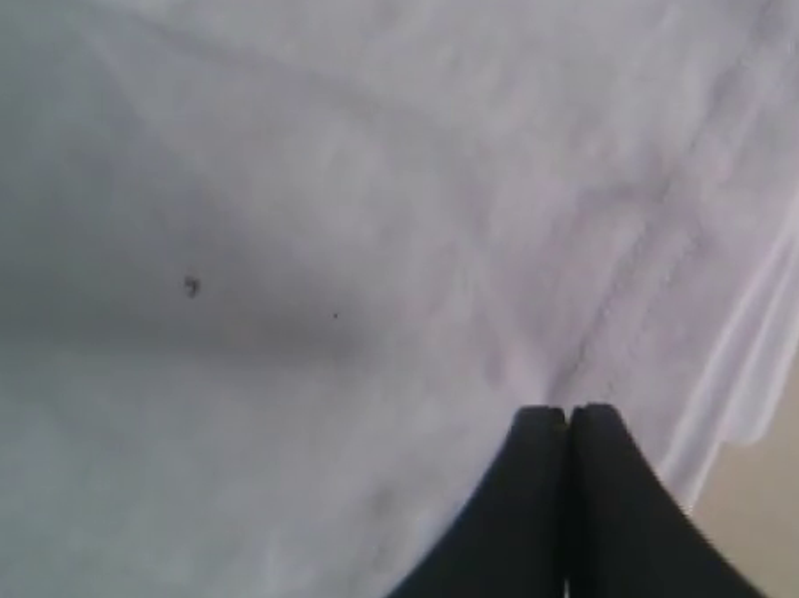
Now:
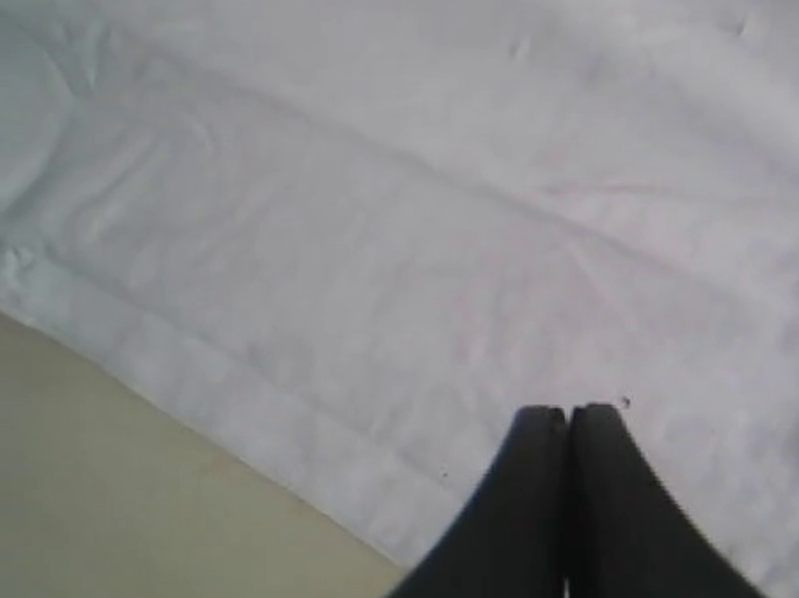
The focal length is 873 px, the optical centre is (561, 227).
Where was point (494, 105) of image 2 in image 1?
out of view
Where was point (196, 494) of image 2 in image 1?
out of view
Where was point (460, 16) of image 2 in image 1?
out of view
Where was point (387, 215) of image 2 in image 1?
out of view
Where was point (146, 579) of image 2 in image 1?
out of view
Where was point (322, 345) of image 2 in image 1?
out of view
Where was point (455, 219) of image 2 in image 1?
out of view
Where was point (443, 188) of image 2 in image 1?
out of view
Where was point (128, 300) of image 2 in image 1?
out of view
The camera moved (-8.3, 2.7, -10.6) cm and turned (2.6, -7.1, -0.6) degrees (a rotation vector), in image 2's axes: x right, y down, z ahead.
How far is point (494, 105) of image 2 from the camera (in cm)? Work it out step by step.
In image 1: out of view, so can't triangulate
Estimated depth ≈ 28.7 cm
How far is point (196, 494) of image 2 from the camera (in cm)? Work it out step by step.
In image 1: out of view, so can't triangulate
Estimated depth ≈ 28.7 cm
